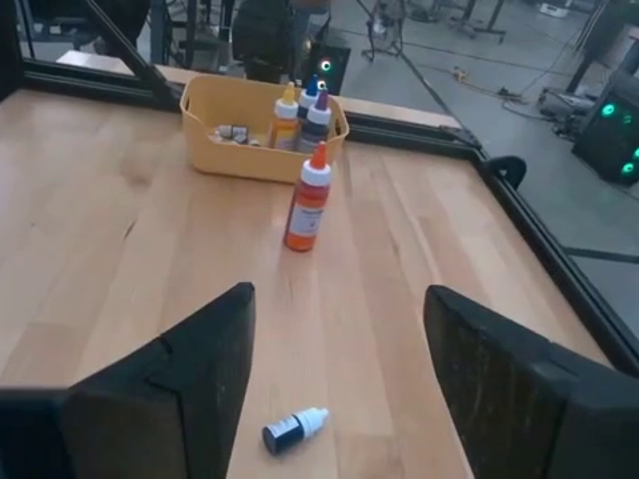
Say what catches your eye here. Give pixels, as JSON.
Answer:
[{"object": "tan tray", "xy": [260, 133]}]

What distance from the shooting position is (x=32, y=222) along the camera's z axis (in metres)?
0.404

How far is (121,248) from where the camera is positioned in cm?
40.4

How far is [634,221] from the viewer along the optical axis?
2747 mm

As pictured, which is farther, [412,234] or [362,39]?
[362,39]

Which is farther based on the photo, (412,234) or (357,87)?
(357,87)

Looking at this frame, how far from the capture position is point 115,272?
1.243 feet

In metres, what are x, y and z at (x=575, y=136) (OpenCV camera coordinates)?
(2.121, -0.857, 3.630)

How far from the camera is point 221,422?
0.258ft

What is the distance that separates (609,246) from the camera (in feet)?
7.940

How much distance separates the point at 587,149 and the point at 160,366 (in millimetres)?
3954

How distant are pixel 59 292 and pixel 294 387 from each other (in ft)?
0.693

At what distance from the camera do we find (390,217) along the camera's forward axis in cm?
55.2

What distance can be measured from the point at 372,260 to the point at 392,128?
346 mm

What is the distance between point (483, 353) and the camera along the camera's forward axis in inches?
3.05

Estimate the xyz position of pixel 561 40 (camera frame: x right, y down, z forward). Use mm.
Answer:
(2364, -1953, 4272)

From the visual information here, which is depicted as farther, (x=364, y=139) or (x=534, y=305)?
(x=364, y=139)

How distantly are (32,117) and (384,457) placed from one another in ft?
1.942
